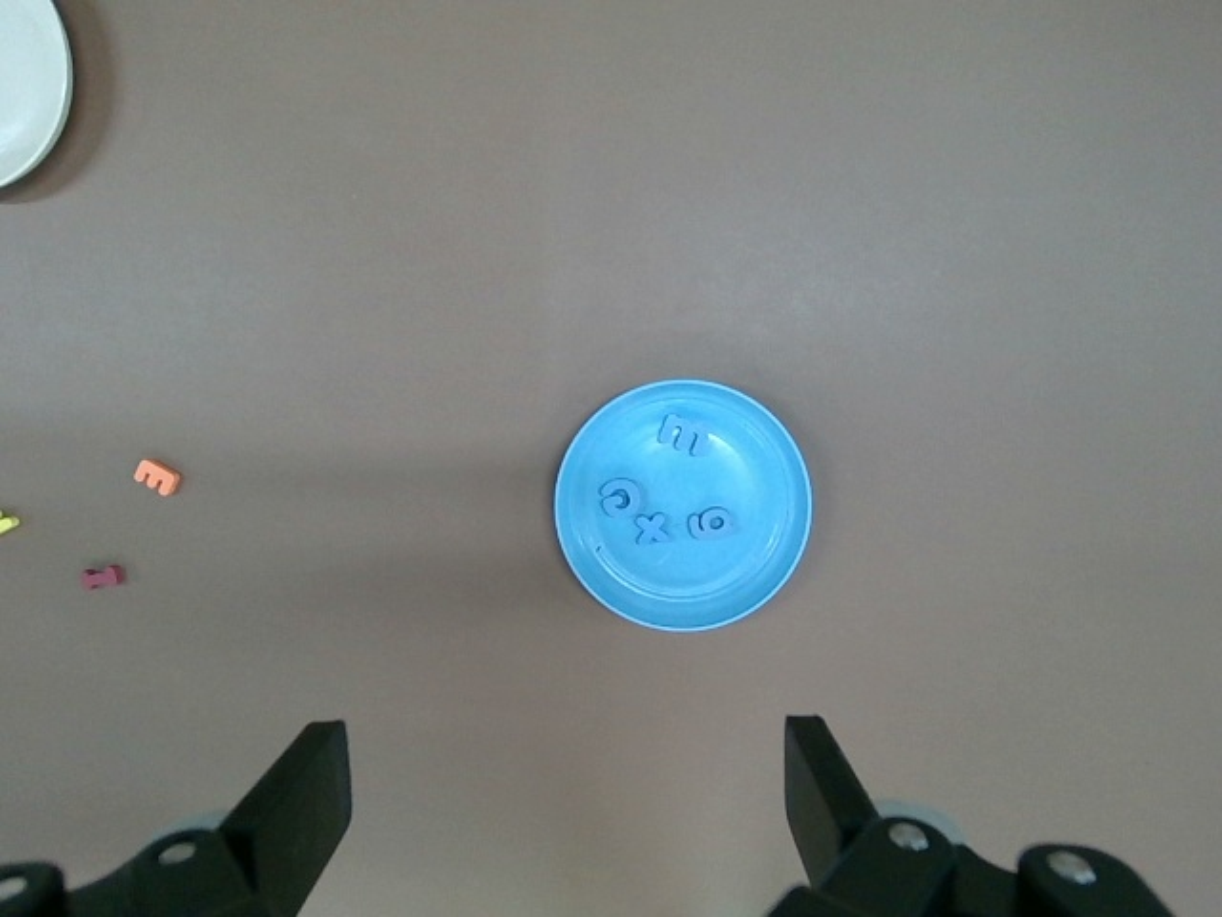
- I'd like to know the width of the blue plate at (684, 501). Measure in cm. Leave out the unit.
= 19.6
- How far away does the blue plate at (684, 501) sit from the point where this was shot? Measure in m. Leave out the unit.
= 0.585
